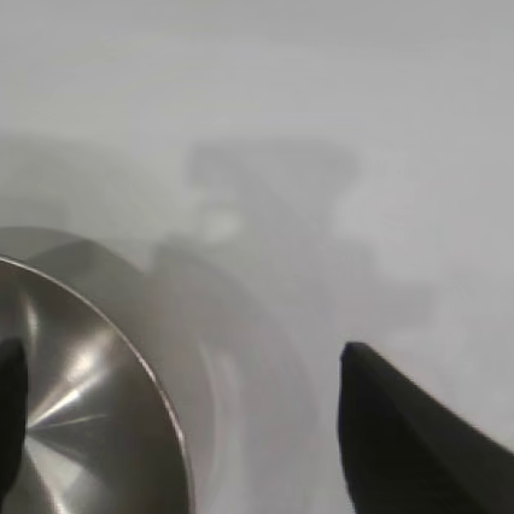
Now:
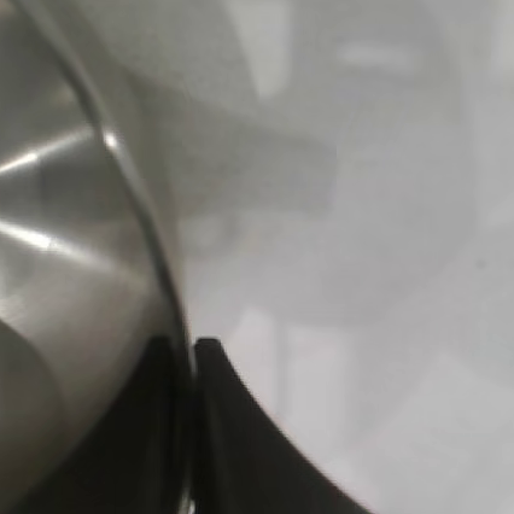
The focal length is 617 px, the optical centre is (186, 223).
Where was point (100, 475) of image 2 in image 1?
on the gripper
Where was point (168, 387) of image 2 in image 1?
on the gripper
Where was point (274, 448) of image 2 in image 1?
on the gripper
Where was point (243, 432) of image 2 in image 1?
on the gripper
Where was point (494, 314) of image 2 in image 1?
[217, 472]
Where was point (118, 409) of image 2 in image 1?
on the gripper
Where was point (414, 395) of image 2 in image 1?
out of view
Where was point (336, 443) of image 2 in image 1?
out of view
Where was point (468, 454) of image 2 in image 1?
out of view
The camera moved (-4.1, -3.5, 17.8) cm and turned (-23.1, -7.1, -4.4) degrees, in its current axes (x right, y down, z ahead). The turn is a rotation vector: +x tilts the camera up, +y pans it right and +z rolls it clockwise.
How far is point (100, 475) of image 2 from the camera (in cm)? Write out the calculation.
Match in image 1: it moves with the camera, so can't triangulate
Depth ~ 7.6 cm
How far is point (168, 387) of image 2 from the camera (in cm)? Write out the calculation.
Match in image 1: it moves with the camera, so can't triangulate
Depth ~ 10.1 cm
